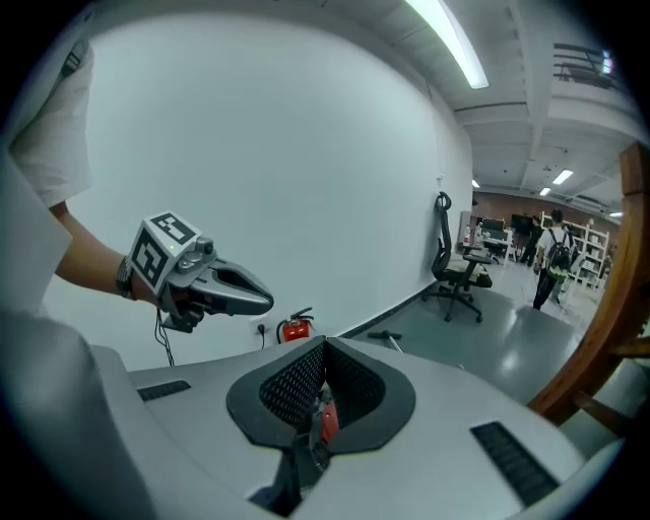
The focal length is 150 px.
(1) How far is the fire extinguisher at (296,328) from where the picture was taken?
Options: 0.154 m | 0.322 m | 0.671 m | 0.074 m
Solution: 0.671 m
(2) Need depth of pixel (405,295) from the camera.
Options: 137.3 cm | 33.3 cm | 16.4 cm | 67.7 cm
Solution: 137.3 cm
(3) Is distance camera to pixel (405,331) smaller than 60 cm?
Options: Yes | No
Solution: No
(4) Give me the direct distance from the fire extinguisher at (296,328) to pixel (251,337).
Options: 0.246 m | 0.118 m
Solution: 0.246 m
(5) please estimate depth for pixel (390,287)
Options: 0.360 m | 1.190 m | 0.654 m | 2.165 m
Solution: 1.190 m
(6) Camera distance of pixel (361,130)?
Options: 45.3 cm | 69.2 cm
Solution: 69.2 cm
